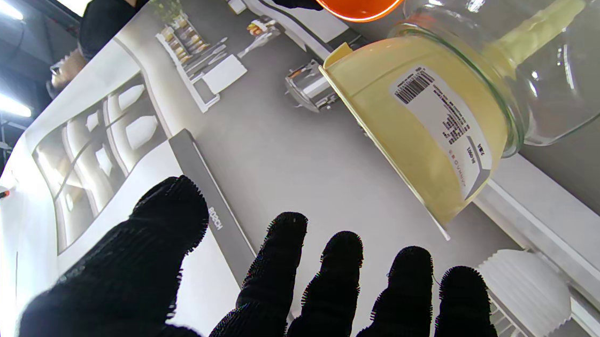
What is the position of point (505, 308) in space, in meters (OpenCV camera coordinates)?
(0.268, 0.183, 0.367)

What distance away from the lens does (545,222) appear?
1.300 feet

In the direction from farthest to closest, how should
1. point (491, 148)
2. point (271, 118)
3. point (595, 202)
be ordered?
point (271, 118), point (595, 202), point (491, 148)

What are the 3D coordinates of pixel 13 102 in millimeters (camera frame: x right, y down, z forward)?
(-2281, -527, 2343)

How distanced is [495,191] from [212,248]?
46.6 cm

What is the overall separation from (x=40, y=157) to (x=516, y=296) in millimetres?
1102

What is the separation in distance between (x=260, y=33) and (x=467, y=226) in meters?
0.617

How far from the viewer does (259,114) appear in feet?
2.010

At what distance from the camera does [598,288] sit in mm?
348

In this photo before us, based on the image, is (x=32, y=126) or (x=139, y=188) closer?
(x=139, y=188)

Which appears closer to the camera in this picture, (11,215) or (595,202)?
(595,202)

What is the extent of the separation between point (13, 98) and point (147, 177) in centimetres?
268.3

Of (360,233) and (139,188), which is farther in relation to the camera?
(139,188)

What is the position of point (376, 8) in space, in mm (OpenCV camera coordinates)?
(84, -174, 326)

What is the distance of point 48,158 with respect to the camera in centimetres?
78.2

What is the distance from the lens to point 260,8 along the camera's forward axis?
2.524 feet

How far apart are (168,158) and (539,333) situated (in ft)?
2.233

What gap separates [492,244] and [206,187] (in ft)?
1.598

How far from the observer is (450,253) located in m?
0.415

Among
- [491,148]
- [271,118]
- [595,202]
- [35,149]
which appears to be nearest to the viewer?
[491,148]

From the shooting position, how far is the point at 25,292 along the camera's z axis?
0.642 metres

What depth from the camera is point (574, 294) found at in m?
0.355

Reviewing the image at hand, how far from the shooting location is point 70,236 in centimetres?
65.3
